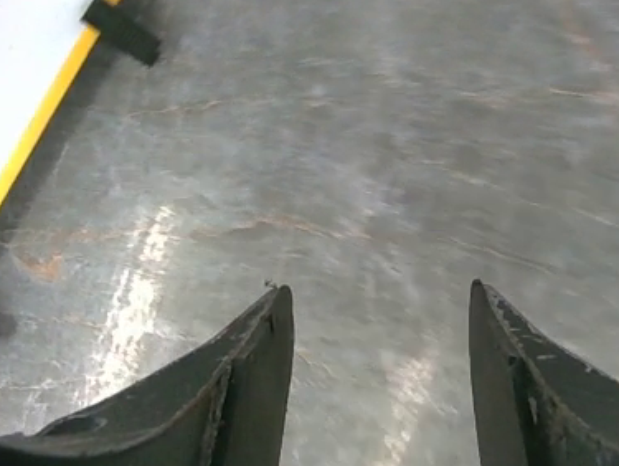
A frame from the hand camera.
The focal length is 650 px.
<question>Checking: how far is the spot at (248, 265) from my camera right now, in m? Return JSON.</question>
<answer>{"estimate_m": 0.314}</answer>
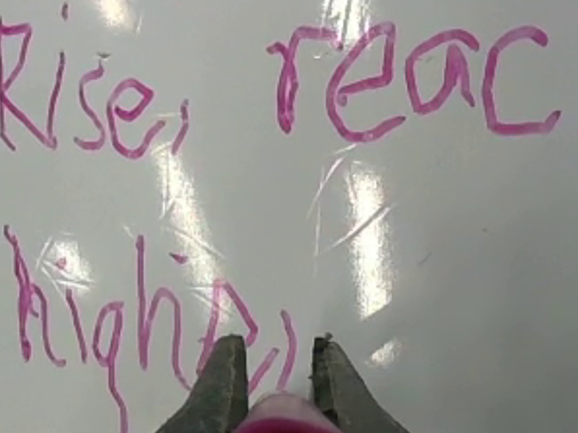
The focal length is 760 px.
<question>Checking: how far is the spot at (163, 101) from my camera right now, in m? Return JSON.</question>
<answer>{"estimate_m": 0.221}</answer>
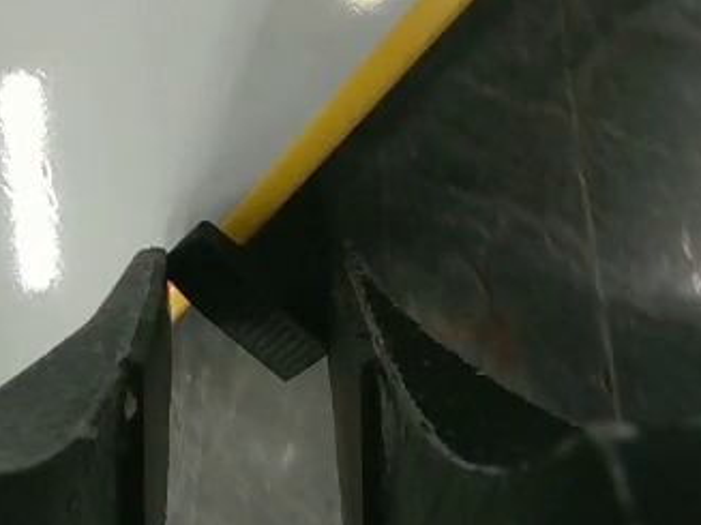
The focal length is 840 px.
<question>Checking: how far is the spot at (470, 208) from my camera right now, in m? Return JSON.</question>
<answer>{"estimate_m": 0.148}</answer>
